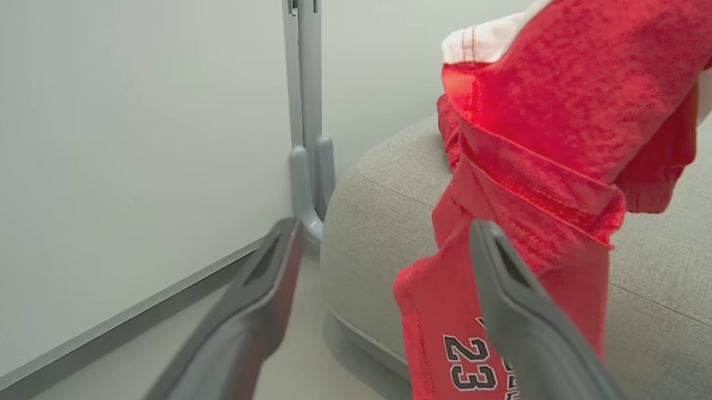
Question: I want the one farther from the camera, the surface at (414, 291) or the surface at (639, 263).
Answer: The surface at (639, 263)

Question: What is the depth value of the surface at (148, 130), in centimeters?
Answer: 57.6 cm

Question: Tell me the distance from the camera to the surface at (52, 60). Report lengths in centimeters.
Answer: 46.4 cm

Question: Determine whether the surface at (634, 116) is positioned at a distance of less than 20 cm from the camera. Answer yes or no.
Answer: Yes

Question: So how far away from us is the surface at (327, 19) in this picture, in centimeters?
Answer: 73.9 cm

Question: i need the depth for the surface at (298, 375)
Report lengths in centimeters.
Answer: 64.0 cm

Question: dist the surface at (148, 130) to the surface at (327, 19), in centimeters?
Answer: 36.2 cm

